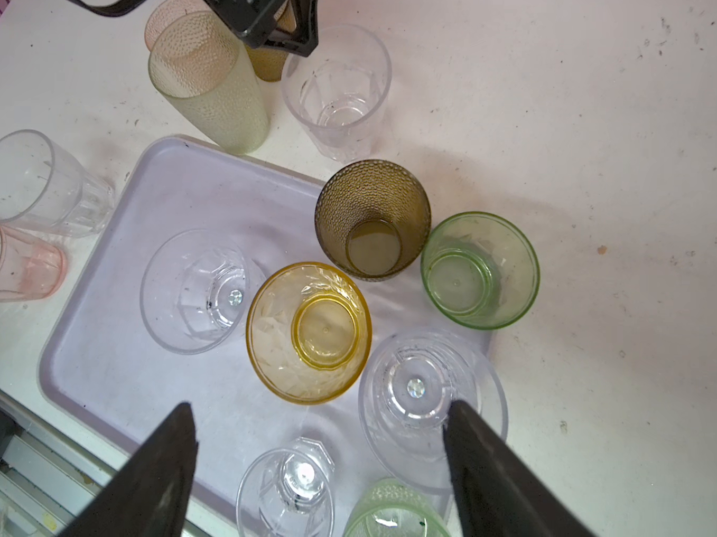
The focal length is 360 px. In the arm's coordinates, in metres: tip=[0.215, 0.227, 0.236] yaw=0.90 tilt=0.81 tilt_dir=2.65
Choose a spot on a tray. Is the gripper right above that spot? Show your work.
Tray: at (114, 369)
Spot straight below the gripper: (350, 379)
Offset right in the image ≈ -0.232 m
Offset up in the image ≈ 0.000 m
Image right, in the arm's axes = (cos(yaw), sin(yaw)) = (cos(0.90), sin(0.90)) = (0.622, 0.783)
Image up, in the arm's axes = (-sin(yaw), cos(yaw)) = (-0.783, 0.622)
Move = offset right × image right + offset up × image up = -0.232 × (0.622, 0.783) + 0.000 × (-0.783, 0.622) = (-0.144, -0.182) m
Target = tip + move = (0.215, 0.227) + (-0.144, -0.182) = (0.071, 0.045) m
Distance to move = √((-0.144)² + (-0.182)²) = 0.232 m
Lined up (within 0.02 m)? 0.232 ≥ 0.02, so no
